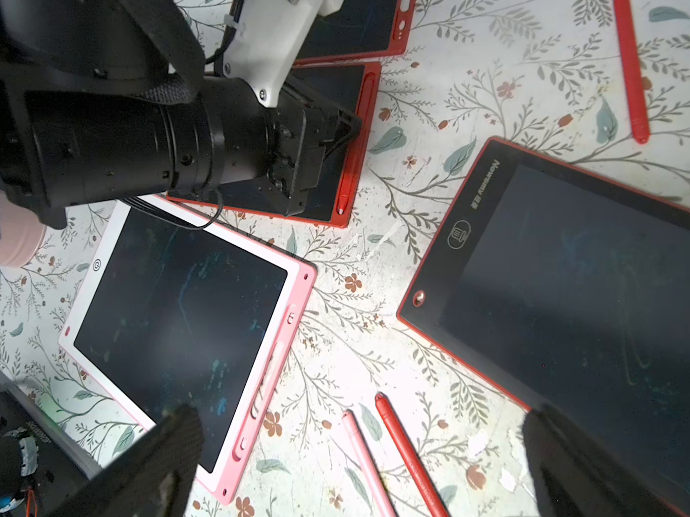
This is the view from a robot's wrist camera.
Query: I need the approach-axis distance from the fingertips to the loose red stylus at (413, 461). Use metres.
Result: 0.072
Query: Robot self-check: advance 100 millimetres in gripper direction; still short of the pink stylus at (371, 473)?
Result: no
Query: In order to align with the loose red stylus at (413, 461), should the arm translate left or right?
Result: right
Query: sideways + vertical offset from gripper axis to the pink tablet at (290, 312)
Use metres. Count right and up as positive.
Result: (-0.067, -0.090)
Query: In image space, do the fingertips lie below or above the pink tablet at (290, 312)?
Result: below
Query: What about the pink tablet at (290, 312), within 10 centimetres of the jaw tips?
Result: no
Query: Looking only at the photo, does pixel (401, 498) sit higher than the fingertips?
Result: no
